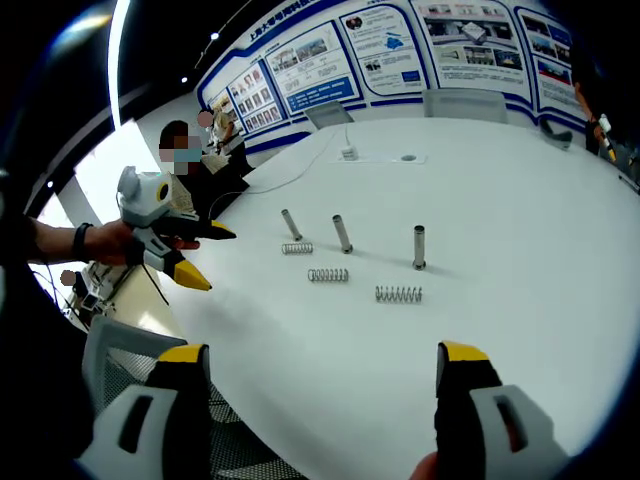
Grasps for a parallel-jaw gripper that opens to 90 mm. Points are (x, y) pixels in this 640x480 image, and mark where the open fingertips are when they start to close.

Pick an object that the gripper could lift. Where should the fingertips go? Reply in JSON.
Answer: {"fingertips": [[397, 305], [400, 282]]}

